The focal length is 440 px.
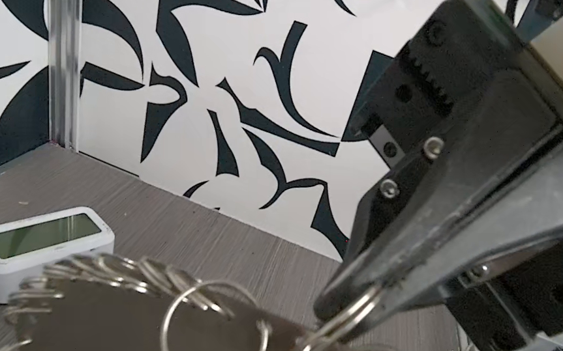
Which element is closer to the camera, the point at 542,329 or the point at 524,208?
the point at 524,208

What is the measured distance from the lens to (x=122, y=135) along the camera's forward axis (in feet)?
2.583

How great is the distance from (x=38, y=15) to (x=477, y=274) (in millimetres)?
743

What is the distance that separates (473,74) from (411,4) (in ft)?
1.703

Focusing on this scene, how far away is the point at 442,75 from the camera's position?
0.139 m

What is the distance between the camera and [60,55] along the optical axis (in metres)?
0.736

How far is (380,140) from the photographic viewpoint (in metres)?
0.171

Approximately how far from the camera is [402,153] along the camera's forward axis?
0.164 metres

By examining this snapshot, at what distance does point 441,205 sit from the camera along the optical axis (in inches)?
3.87

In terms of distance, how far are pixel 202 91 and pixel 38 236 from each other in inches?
13.13

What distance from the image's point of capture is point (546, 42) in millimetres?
139

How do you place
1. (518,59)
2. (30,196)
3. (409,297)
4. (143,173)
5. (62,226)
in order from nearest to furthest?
(409,297) → (518,59) → (62,226) → (30,196) → (143,173)

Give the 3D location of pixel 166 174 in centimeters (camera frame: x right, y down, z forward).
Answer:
(-20.7, 0.2, 79.5)

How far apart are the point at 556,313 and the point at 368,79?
1.773ft

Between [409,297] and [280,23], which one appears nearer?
[409,297]

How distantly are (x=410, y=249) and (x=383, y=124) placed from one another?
82 millimetres

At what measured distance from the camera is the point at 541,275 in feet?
0.454

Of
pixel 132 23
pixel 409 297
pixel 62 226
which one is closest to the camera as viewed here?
pixel 409 297

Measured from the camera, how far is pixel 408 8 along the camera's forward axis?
0.607 m

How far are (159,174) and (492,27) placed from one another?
0.728 meters

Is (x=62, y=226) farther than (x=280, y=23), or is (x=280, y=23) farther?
(x=280, y=23)

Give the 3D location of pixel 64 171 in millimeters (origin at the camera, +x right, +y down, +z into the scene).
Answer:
(-344, -3, 700)

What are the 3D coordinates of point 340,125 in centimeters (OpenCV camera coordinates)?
(9.2, -6.9, 68.4)
